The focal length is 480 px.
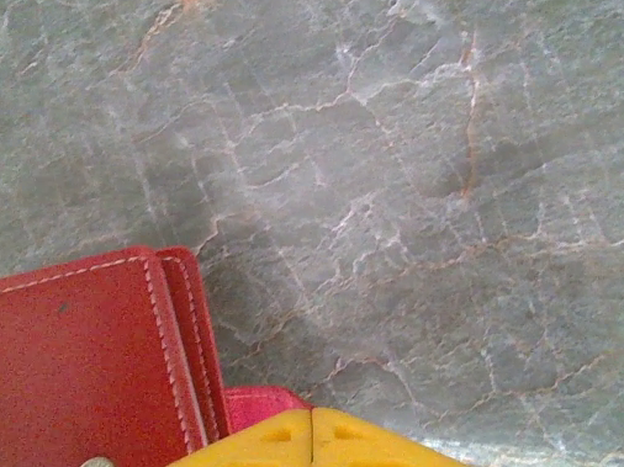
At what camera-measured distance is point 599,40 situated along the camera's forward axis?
115 mm

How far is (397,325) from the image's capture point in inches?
5.45

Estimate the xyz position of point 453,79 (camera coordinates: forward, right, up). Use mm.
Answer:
(127, 37, 40)

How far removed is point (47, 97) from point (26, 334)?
0.10 meters

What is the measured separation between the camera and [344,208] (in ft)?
0.46

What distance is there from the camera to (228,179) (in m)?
0.15

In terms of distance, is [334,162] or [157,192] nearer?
[334,162]

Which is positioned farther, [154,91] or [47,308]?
[154,91]

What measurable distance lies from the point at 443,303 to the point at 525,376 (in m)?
0.03

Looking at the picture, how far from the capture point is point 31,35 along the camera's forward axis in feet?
0.57

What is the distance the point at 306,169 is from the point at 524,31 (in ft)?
0.22

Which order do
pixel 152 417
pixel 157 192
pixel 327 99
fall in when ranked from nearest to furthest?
pixel 152 417 → pixel 327 99 → pixel 157 192

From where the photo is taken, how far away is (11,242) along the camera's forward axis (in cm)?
18.6

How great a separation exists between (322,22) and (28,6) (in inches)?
4.35

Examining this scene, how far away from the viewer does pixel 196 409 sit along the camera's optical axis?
0.11 metres

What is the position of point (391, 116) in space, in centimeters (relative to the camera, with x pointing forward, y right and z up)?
(13.4, 2.2, 3.2)

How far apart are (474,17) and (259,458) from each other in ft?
0.38

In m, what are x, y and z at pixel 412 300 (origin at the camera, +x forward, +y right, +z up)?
(0.136, 0.029, -0.019)

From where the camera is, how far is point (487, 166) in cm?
12.6

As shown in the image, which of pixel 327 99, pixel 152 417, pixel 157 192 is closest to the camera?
pixel 152 417

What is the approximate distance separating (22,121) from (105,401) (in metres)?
0.12

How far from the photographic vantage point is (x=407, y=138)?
5.22 inches

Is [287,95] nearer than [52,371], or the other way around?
[52,371]
